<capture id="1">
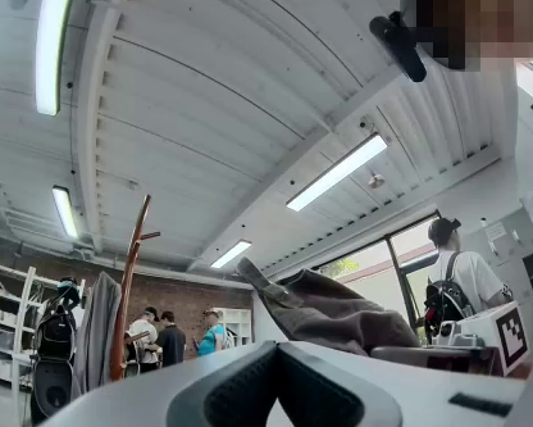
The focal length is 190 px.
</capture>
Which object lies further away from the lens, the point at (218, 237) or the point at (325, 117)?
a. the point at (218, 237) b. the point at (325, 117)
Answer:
a
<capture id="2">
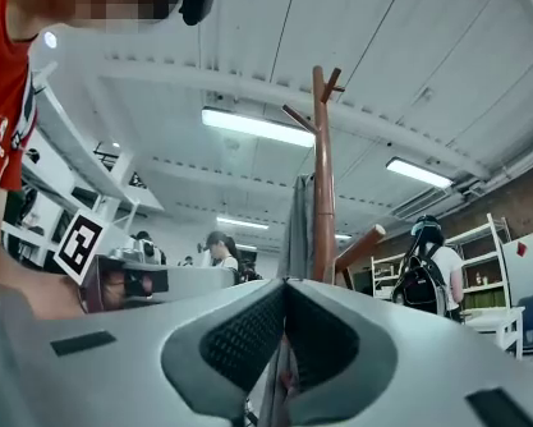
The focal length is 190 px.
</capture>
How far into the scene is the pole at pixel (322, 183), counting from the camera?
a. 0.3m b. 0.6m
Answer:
a
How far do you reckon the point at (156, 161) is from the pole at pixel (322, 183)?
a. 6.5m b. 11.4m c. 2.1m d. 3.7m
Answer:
d
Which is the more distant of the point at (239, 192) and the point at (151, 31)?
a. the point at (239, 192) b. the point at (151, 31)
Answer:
a
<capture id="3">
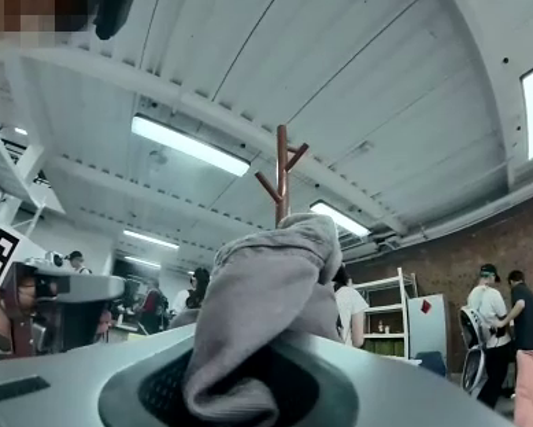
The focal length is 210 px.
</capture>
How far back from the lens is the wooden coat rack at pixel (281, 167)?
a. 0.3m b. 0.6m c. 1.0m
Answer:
b
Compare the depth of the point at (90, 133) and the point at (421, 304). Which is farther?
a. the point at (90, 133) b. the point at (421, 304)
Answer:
b
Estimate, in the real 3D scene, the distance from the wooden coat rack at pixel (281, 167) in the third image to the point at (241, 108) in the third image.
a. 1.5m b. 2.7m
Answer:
a
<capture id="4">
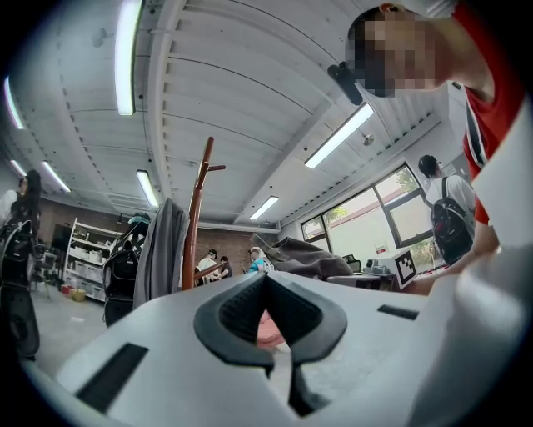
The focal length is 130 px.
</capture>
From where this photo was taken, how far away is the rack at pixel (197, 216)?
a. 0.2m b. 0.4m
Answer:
b
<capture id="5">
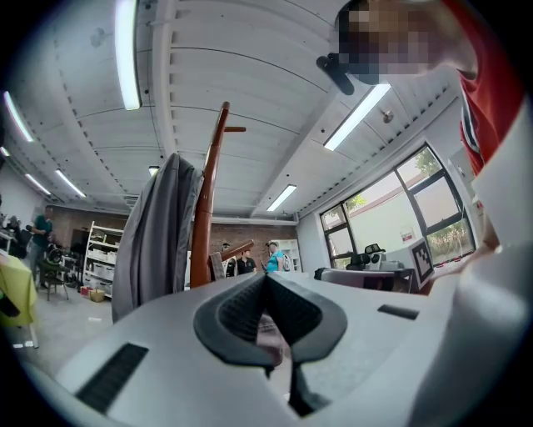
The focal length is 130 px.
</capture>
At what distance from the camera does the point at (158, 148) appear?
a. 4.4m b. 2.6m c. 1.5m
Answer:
c
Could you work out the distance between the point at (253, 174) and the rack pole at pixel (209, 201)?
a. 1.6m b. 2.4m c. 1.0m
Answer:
b
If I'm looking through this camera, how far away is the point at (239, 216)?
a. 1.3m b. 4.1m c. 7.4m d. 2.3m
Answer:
b
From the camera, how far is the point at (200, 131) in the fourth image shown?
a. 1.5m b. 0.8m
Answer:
a
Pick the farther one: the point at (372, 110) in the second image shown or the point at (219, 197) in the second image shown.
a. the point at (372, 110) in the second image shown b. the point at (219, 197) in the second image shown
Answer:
b
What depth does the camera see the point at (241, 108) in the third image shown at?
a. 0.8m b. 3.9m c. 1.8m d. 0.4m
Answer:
c
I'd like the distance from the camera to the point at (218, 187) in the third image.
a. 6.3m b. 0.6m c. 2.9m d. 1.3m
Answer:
c
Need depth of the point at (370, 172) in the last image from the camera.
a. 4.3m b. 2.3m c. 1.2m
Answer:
b
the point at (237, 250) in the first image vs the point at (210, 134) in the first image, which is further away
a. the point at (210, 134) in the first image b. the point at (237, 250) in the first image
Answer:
b
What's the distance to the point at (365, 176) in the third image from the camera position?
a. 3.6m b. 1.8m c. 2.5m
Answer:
c
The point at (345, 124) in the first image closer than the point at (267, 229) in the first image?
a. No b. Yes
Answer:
b
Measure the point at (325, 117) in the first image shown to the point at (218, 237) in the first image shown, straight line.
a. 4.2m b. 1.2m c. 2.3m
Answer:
c
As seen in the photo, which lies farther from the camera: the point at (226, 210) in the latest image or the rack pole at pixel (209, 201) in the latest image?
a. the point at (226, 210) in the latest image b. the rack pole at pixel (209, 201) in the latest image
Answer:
a
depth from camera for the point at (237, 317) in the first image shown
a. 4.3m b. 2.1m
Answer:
a
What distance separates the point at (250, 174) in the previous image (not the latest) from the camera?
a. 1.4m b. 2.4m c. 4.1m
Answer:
b
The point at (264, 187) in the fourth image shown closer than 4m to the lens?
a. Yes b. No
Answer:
a
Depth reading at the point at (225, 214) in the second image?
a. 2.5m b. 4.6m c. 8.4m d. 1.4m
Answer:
b
